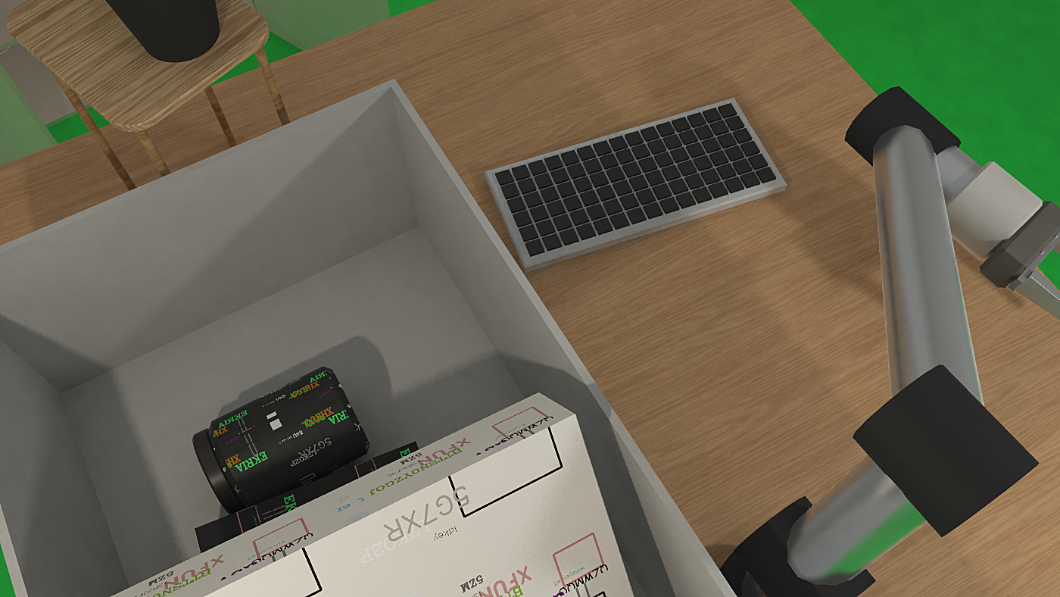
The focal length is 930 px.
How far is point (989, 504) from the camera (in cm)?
84.2
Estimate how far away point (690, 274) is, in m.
0.960
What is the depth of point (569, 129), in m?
1.054
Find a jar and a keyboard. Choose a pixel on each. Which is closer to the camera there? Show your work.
Jar: pixel (280, 441), depth ~ 78.3 cm
Keyboard: pixel (631, 183), depth ~ 99.6 cm
Comparison: 78.3 < 99.6
Closer to the camera: jar
